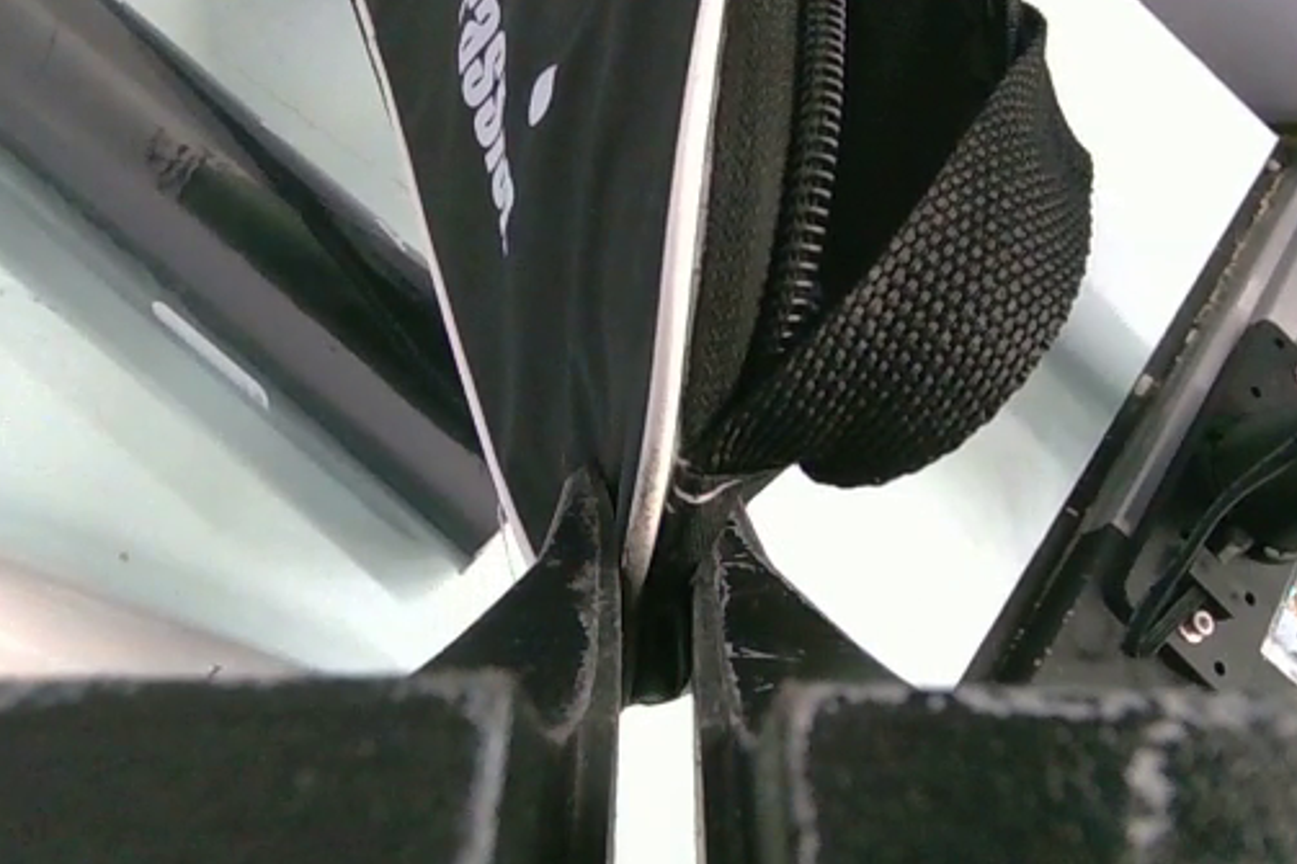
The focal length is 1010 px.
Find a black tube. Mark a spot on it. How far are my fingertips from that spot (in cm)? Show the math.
Where the fingertips would meet: at (665, 491), depth: about 14.9 cm
Black tube: at (233, 230), depth: about 29.0 cm
Ahead = object depth - fingertip depth = 29.0 - 14.9 = 14.1 cm
Right of the fingertips: about -12.6 cm
Down from the fingertips: about -5.8 cm
Distance = sqrt(ahead^2 + right^2 + down^2) = sqrt(14.1^2 + (-12.6)^2 + (-5.8)^2) = 19.8 cm
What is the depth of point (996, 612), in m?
0.397
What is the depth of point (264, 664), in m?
0.253
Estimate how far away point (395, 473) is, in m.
0.294
